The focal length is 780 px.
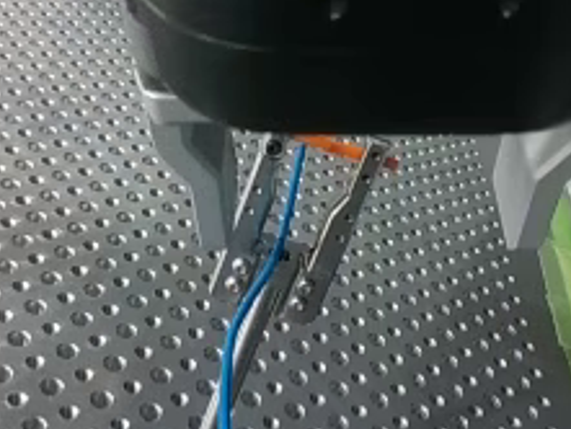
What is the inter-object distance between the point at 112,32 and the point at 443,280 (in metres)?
0.31

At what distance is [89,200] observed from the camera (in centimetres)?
41.9

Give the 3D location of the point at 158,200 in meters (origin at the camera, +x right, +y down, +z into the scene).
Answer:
(-0.070, -0.008, 0.438)

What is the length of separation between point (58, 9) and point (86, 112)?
146mm

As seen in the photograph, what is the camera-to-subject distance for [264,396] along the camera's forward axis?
0.34 metres

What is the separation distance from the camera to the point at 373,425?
1.150 feet

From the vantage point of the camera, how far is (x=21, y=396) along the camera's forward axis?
0.31m

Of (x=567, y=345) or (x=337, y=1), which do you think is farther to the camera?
(x=567, y=345)

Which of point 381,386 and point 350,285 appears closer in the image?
point 381,386

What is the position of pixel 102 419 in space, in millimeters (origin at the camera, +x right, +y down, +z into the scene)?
(-71, 80, 310)

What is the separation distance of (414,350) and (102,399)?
163 millimetres

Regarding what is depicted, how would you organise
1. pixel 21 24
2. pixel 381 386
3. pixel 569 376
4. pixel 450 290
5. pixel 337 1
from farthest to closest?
1. pixel 21 24
2. pixel 450 290
3. pixel 569 376
4. pixel 381 386
5. pixel 337 1

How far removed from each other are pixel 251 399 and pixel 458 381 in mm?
111

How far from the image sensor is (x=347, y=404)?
35.6cm

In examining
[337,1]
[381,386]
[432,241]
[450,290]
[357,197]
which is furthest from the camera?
[432,241]

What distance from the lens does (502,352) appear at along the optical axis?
421mm

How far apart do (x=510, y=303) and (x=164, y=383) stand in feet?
0.74

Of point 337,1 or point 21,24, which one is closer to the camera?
point 337,1

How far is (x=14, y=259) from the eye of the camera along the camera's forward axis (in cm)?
36.7

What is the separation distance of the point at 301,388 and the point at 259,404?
0.02 meters

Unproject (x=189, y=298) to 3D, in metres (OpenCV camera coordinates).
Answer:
(-0.046, 0.040, 0.380)

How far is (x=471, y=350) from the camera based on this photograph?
41.4 centimetres

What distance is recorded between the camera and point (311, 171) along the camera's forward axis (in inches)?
20.27
